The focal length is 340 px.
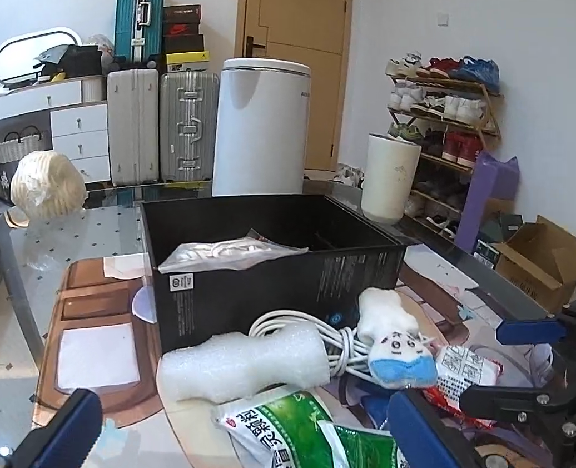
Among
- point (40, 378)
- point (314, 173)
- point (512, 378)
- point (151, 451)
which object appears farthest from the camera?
point (314, 173)

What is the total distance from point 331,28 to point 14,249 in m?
2.792

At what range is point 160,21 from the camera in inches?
63.83

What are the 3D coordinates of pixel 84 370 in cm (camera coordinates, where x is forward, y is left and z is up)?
(17.7, 12.9, -8.4)

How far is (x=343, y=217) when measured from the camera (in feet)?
0.994

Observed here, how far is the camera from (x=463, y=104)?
1.415m

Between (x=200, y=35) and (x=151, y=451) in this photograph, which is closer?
(x=151, y=451)

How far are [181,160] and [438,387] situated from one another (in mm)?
1983

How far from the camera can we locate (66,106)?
155.0cm

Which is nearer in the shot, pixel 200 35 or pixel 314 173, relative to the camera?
pixel 200 35

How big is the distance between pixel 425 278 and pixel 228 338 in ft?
0.843

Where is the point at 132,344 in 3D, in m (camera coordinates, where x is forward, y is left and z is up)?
(0.209, 0.107, -0.074)

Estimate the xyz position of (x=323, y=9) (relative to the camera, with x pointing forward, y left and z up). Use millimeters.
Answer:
(2317, -336, 1827)

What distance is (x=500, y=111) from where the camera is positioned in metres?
1.461

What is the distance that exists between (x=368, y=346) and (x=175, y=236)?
177mm

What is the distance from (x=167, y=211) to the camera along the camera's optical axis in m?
0.265

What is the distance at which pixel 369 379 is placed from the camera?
0.188 m

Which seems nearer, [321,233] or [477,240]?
[321,233]

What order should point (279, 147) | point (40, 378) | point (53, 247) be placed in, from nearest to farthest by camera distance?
point (40, 378) < point (53, 247) < point (279, 147)

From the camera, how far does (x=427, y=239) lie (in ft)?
1.608

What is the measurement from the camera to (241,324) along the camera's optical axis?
0.198 meters

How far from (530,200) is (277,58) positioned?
1.960m

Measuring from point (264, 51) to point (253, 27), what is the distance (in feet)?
0.684
